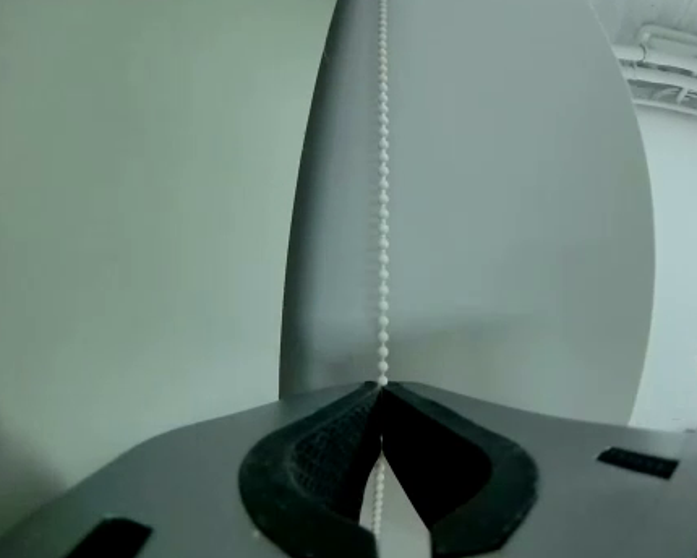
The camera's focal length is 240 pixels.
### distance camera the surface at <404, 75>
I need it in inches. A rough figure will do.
5 in.

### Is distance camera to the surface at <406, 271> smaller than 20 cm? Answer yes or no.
Yes.

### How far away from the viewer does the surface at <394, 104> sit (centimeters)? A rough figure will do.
12 cm.

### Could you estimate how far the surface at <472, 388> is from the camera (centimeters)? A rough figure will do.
11 cm.

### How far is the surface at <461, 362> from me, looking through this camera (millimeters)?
112 mm.

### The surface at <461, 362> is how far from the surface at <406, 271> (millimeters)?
54 mm.

